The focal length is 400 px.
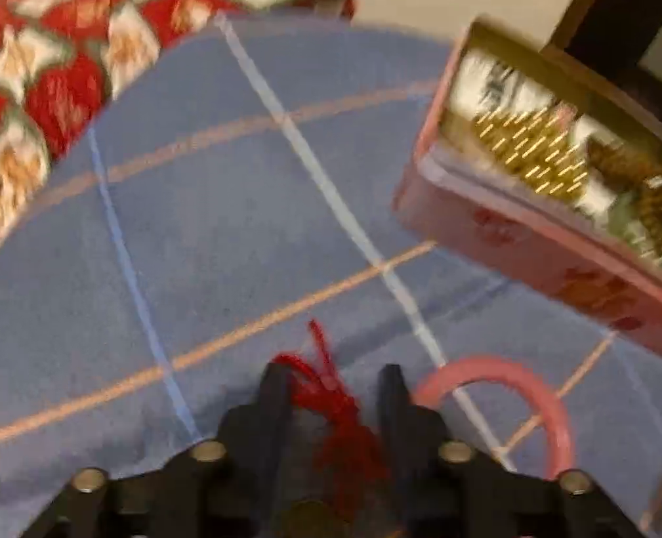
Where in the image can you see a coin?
(315, 530)

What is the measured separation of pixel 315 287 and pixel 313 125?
88mm

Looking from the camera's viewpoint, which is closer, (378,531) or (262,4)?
(378,531)

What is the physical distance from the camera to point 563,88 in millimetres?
220

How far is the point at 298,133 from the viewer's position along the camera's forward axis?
0.612ft

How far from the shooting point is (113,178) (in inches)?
6.03

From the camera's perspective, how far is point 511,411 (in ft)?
0.463

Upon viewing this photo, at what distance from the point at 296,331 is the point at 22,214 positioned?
131mm

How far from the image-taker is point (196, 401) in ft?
0.399

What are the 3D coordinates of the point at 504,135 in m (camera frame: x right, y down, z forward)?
(0.096, -0.075, 0.201)

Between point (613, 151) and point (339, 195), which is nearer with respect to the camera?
point (339, 195)

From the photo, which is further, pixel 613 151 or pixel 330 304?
pixel 613 151

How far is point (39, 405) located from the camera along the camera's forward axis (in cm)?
10.5

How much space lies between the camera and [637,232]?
0.184 metres

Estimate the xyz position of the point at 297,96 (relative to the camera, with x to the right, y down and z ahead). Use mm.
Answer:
(-18, -91, 199)

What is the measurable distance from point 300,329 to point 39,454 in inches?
4.15

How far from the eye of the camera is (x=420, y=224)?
167 millimetres

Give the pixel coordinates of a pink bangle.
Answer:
(502, 386)

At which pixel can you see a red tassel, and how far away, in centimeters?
(338, 412), 13.0 centimeters

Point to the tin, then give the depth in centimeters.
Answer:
(561,222), 13.4 centimeters

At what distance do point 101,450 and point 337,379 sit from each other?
0.085 metres
